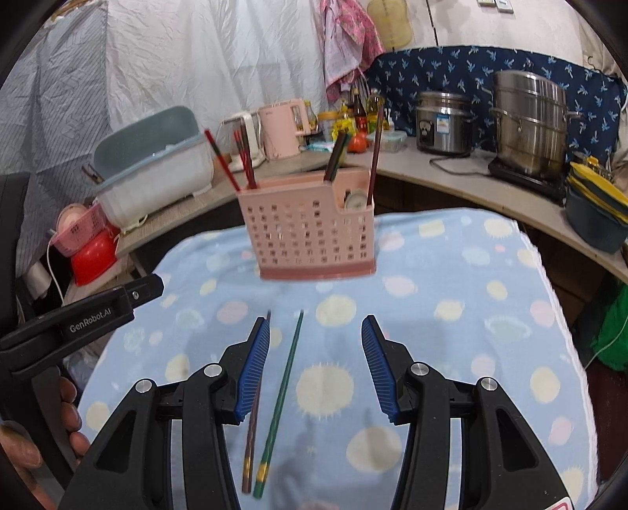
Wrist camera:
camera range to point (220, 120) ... 82.1cm.
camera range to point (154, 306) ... 37.9cm.
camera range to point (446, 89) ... 80.6cm.
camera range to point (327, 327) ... 29.6cm.
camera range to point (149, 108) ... 61.6cm.
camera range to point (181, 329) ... 32.4cm.
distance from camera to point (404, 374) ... 7.7cm.
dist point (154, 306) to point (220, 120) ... 80.9cm.
